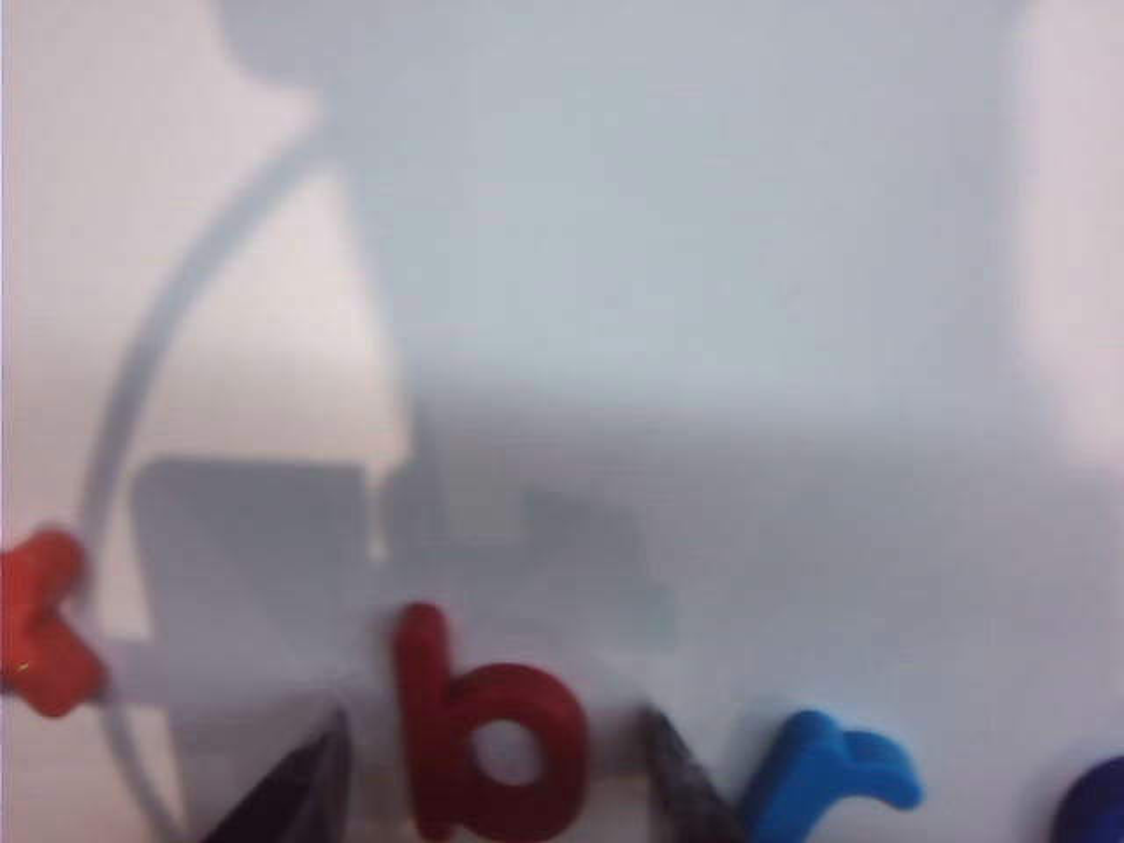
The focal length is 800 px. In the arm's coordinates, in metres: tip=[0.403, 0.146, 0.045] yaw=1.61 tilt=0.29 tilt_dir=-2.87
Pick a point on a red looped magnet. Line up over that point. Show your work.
Red looped magnet: at (53, 668)
Going straight down, the gripper lands at: (504, 705)
Gap right in the picture ≈ -0.056 m
Gap up in the picture ≈ 0.004 m
Picture right, in the arm's axes = (cos(yaw), sin(yaw)) = (cos(1.61), sin(1.61)) = (-0.039, 0.999)
Picture up, in the arm's axes = (-sin(yaw), cos(yaw)) = (-0.999, -0.039)
Move = gap right · picture right + gap up · picture up = -0.056 · (-0.039, 0.999) + 0.004 · (-0.999, -0.039) = (-0.002, -0.056) m
New position = tip + move = (0.403, 0.146) + (-0.002, -0.056) = (0.401, 0.090) m
Distance to move = √((-0.002)² + (-0.056)²) = 0.056 m
Lined up to begin with (within 0.02 m)? 0.056 ≥ 0.02, so no
